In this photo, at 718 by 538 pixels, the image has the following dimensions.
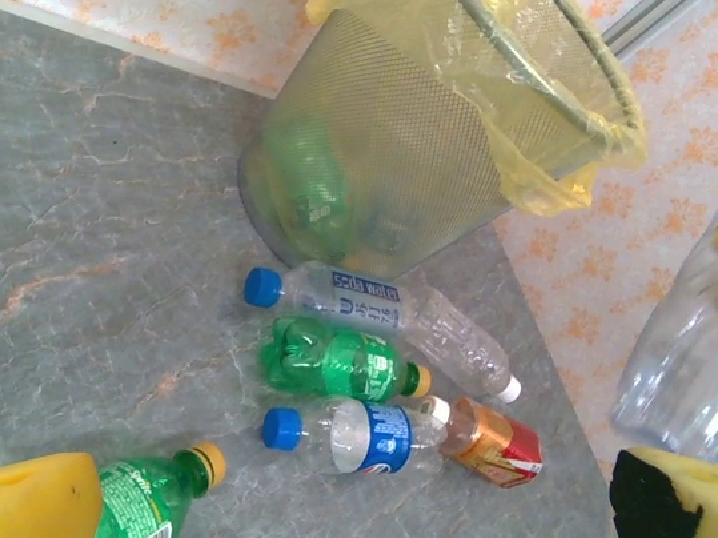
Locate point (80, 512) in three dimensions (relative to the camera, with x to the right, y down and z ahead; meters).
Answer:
(-0.048, 0.042, 0.088)

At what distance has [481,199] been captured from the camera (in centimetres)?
40.5

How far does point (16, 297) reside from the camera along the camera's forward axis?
13.21 inches

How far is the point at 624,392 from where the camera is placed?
24.9cm

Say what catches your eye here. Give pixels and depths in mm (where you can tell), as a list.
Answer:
- clear bottle (698, 348)
- green bottle (333, 360): 411 mm

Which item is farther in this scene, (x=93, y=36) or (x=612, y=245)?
(x=612, y=245)

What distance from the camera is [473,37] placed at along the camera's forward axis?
0.314 meters

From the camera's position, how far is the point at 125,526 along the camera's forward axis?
25.7 cm

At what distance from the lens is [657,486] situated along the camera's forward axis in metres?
0.079

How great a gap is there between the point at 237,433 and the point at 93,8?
16.95 inches

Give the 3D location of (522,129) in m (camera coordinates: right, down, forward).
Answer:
(0.105, -0.090, 0.342)

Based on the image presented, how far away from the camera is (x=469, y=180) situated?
38.8 centimetres

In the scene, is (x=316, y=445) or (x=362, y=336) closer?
(x=316, y=445)

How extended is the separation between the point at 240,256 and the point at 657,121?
0.605 meters

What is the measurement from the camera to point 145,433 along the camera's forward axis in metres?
0.345

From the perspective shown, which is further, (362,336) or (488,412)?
(488,412)

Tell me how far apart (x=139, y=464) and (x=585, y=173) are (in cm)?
37.0

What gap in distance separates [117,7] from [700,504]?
0.603 m
